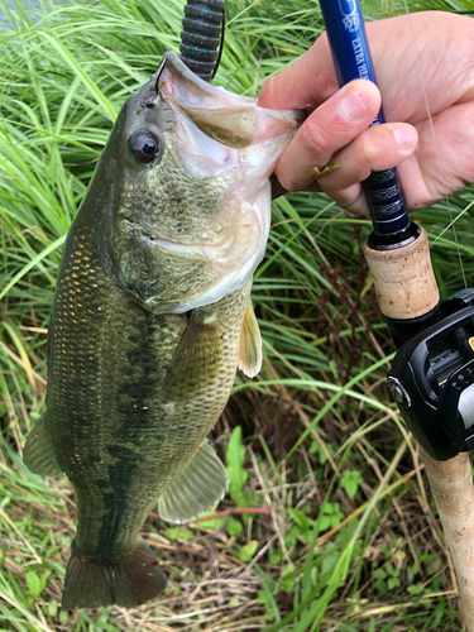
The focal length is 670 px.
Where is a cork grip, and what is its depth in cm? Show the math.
Position in the image: (403, 279)
Edge pixels: (397, 248), (412, 317)
Span in the image = √((412 - 397)² + (317 - 248)²) = 71 px
Real span ≈ 3.0 cm
Depth = focal length · real span / span in the image = 670 · 3.0 / 71 = 28.3 cm
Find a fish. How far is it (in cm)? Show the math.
Position in the image: (156, 322)
Edge pixels: (95, 607), (201, 80)
Span in the image = √((201 - 95)² + (607 - 80)²) = 538 px
Real span ≈ 24.1 cm
Depth = focal length · real span / span in the image = 670 · 24.1 / 538 = 30.0 cm
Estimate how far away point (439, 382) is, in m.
0.27
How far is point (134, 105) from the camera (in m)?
0.27
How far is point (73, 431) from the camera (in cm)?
32.3
